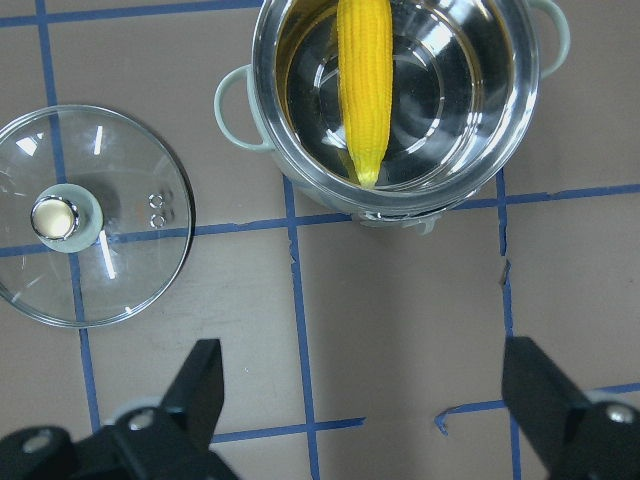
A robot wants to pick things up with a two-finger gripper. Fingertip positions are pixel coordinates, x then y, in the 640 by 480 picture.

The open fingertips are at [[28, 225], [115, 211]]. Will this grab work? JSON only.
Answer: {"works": true}

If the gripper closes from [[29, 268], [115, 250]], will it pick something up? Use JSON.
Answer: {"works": false, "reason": "misses"}

